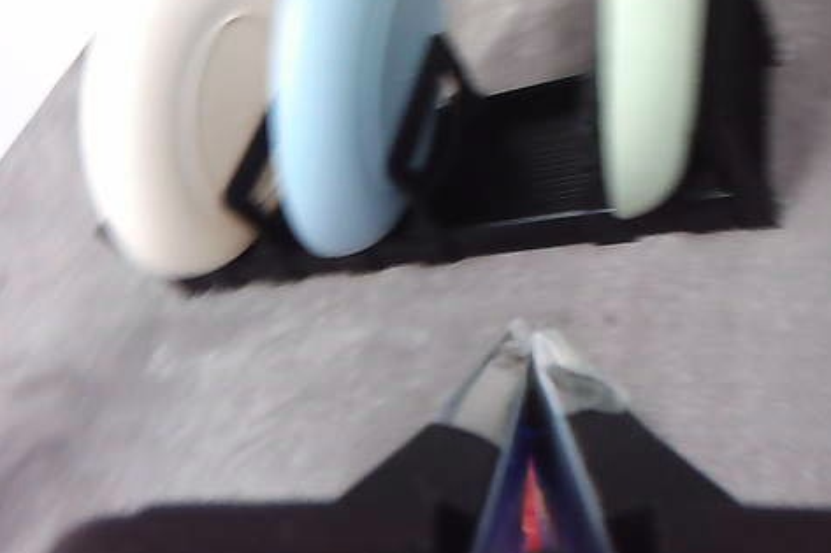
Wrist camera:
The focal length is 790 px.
What's the camera depth reading for the blue plate at (361, 14)? I need it in cm. No need to be exact. Leave out the unit. -> 34
What would it take, sideways and vertically, for the arm to point at the blue plate at (361, 14)? I need it in cm. No need to be exact. -> left: 7; up: 2
